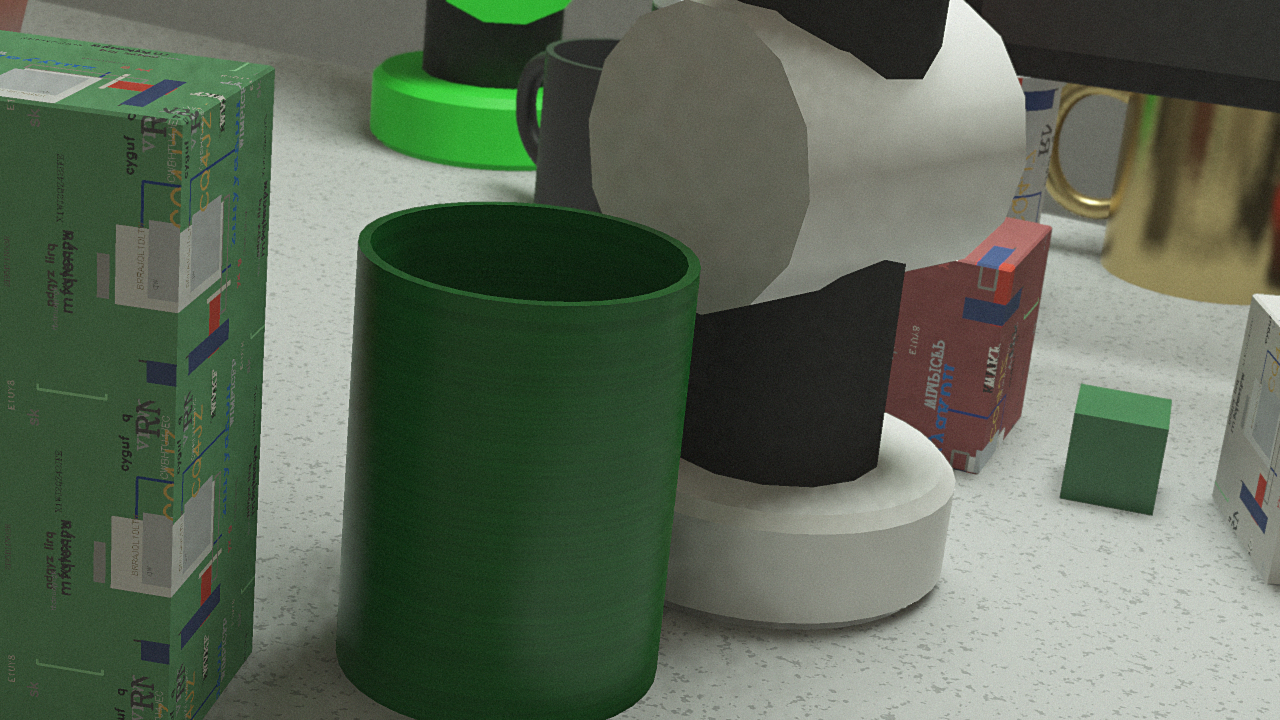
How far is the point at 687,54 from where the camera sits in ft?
1.879

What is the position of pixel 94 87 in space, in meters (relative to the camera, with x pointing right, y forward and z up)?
(-0.119, 0.471, 0.059)

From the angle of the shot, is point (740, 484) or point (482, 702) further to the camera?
point (740, 484)

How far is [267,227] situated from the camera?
20.47 inches

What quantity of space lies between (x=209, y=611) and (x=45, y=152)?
0.122 meters

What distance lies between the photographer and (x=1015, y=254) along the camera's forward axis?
717 mm

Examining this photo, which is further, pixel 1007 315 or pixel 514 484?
pixel 1007 315

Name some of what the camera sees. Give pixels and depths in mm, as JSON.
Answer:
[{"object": "block", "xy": [1116, 449], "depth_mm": 702}]

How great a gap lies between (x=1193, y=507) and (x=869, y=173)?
0.218m

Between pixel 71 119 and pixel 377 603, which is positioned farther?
pixel 377 603

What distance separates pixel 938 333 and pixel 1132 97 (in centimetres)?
28.3

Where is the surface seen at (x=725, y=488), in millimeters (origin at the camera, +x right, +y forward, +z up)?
(24, 603, -36)

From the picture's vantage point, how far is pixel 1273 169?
0.920m

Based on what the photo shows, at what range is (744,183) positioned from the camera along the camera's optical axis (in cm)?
56.5

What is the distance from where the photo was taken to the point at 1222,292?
93.7 cm

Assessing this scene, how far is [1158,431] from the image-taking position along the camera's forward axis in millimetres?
697

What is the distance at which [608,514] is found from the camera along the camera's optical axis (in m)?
0.522

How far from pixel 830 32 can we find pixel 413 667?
0.195 metres
